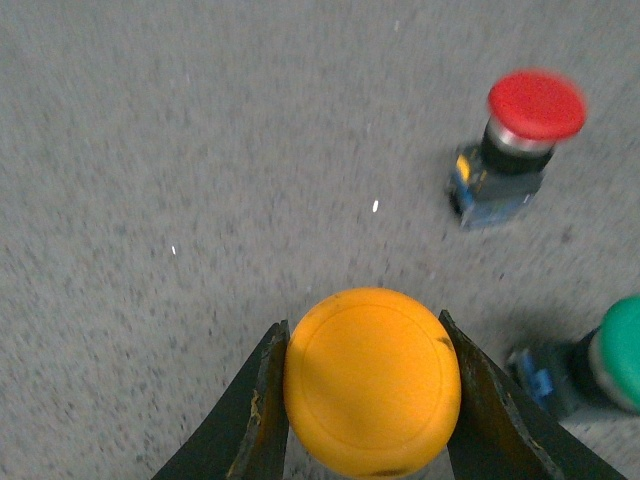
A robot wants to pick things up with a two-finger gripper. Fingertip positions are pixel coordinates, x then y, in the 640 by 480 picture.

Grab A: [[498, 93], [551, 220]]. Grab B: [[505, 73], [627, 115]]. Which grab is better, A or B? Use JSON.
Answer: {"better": "A", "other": "misses"}

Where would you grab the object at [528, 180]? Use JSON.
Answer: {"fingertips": [[449, 127], [576, 180]]}

